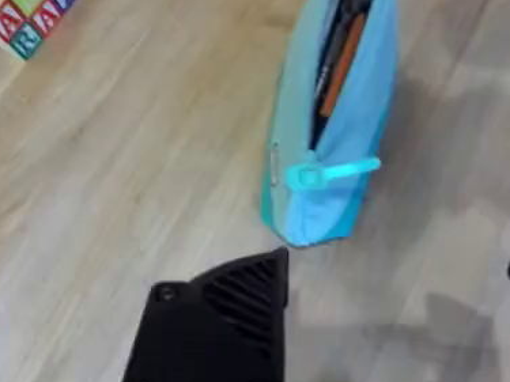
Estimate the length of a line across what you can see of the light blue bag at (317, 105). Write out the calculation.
True span ≈ 9.0 cm
Edge pixels: (276, 98), (385, 118)
Apparent span = √((385 − 276)² + (118 − 98)²) = 111 px
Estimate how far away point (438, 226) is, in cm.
40.0
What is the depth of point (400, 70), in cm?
44.3
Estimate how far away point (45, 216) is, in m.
0.424
